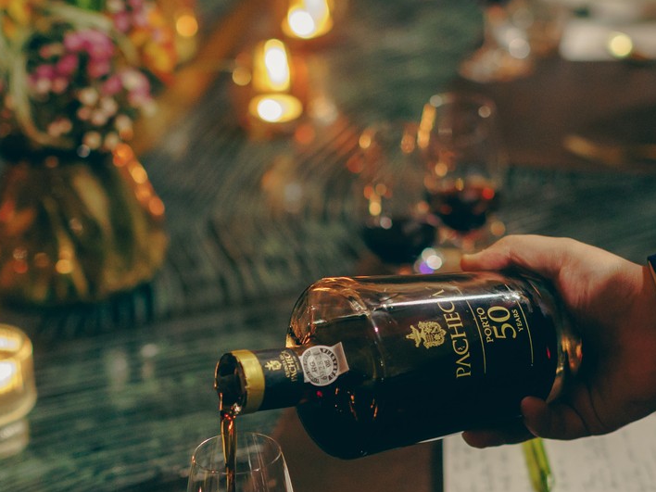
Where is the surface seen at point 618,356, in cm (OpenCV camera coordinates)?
(27, 10, 109)

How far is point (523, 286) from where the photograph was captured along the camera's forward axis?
1.00 metres

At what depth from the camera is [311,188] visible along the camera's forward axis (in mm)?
1817

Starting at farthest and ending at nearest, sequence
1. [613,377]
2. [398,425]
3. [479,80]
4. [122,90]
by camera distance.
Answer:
[479,80] > [122,90] > [613,377] > [398,425]

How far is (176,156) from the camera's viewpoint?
1.95 m

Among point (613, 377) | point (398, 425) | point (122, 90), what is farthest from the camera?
point (122, 90)

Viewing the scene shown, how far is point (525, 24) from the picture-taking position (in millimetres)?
2226

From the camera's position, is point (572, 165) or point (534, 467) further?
point (572, 165)

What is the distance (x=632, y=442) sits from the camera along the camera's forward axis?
1.21 m

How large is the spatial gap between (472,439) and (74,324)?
0.63 metres

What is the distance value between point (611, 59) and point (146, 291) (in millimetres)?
1035

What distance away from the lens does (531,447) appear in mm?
1159

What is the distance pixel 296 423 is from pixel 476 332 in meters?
0.38

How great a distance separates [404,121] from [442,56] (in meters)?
0.66

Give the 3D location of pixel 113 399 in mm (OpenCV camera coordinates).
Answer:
(-250, 180, 1355)

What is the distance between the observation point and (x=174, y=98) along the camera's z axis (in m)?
2.15

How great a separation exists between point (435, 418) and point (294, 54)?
1.19 metres

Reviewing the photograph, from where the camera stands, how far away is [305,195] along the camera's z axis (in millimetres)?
1799

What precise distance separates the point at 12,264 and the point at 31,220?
7cm

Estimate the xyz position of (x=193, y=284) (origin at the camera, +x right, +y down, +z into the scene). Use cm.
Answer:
(-18, 5, 158)

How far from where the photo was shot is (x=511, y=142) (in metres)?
1.90

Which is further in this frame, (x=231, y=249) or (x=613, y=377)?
(x=231, y=249)

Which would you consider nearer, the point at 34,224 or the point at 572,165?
the point at 34,224
